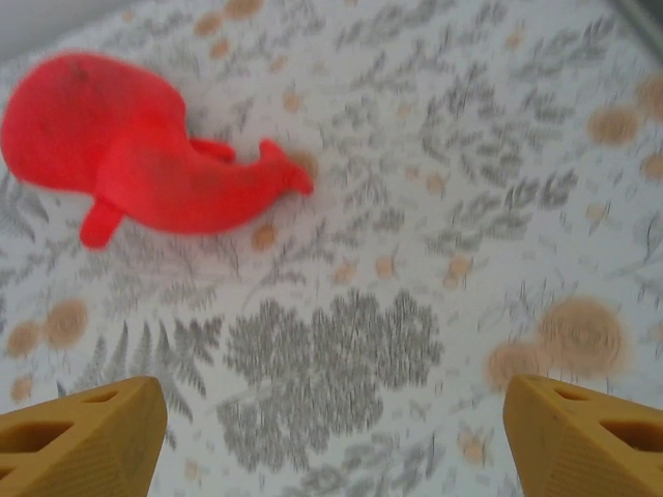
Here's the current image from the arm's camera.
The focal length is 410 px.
Of the red plush toy near [136, 159] and pixel [57, 31], nearest the camera position is the red plush toy near [136, 159].
The photo places pixel [580, 334] at a depth of nine inches.
For pixel [592, 330] versus pixel [352, 240], closer to the camera is pixel [592, 330].
The real-world distance between the red plush toy near [136, 159] and pixel [57, 31] is approximately thirteen inches.
